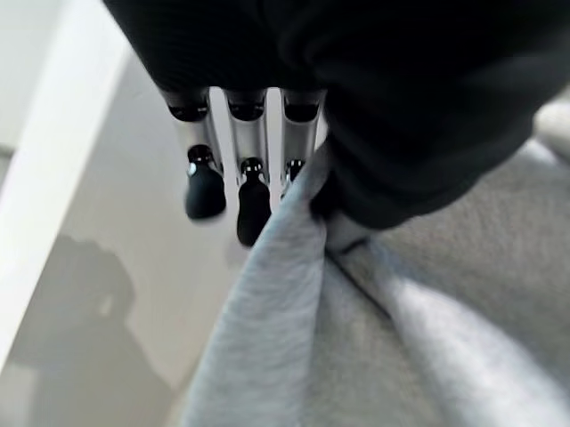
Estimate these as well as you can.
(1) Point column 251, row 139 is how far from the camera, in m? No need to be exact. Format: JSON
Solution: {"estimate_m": 0.15}
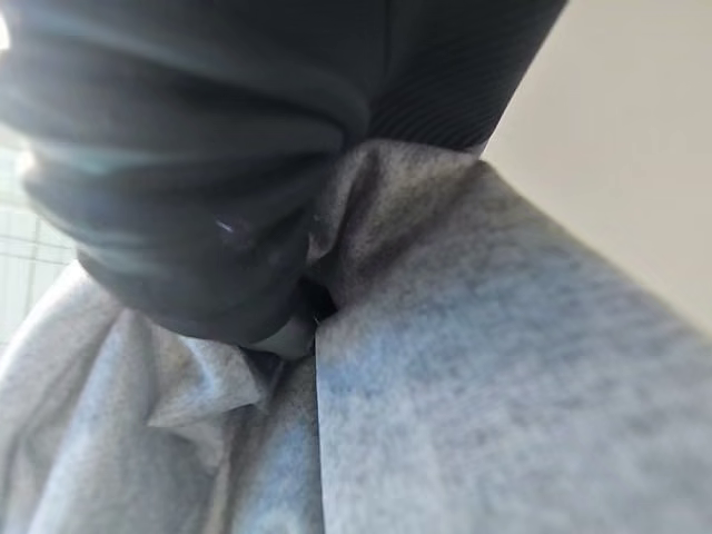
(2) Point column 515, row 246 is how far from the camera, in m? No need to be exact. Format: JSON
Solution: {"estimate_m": 0.07}
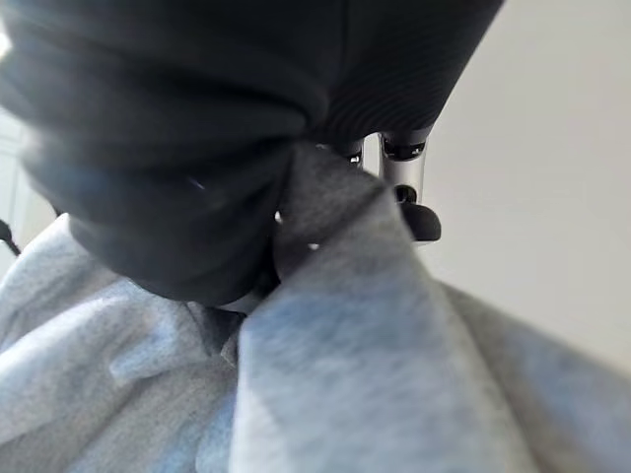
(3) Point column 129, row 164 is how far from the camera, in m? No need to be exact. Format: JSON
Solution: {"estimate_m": 0.05}
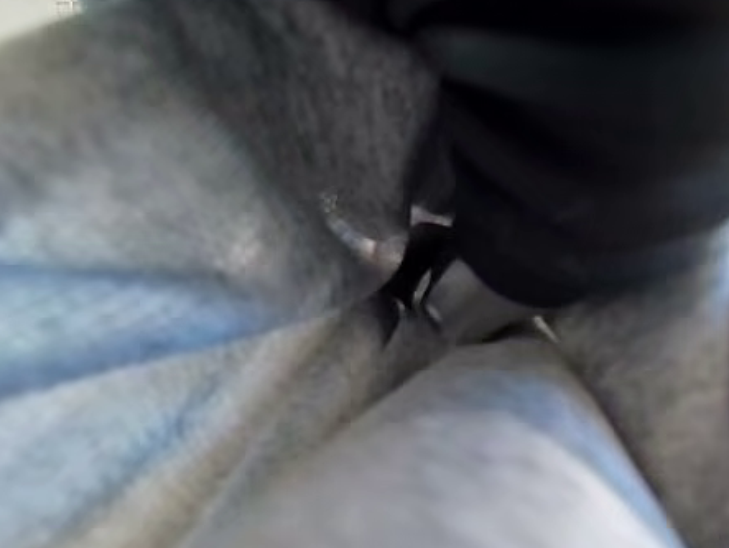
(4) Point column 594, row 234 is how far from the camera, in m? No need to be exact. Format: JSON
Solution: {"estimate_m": 0.07}
